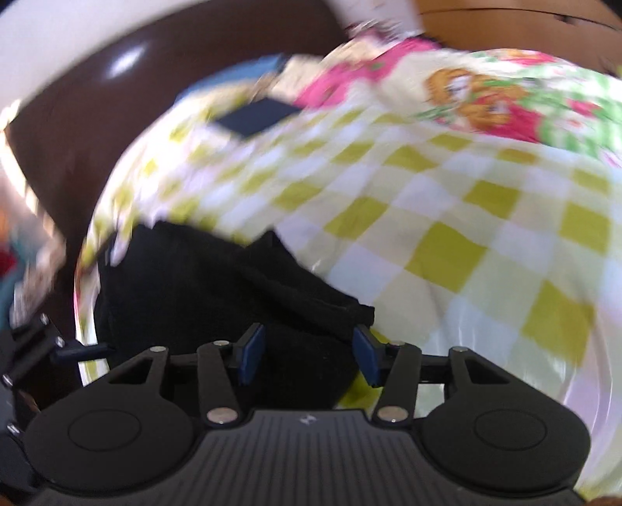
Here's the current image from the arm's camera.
Q: From the camera, how far is the spot at pixel <107, 192>? Reply in plain English.
A: Around 0.675 m.
Q: Looking at this photo, what's the depth of the spot at pixel <147, 206>? Reply in plain English.
A: The camera is 0.564 m from the spot at pixel <147, 206>.
Q: How far apart, point to point, are the spot at pixel <340, 34> and the spot at pixel <301, 93>? Reply in plain English.
A: Best guess: 0.698 m.
Q: how far is the spot at pixel <260, 117> from the spot at pixel <107, 192> in real life
Reply in plain English.
A: Looks like 0.488 m.
